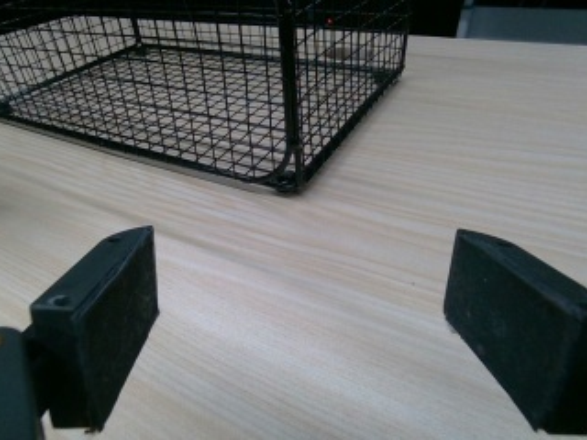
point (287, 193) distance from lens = 23.6cm.
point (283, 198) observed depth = 23.2cm.
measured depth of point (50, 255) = 19.8cm.
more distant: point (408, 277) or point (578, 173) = Point (578, 173).
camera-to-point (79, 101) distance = 35.6cm.
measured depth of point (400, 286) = 18.0cm.
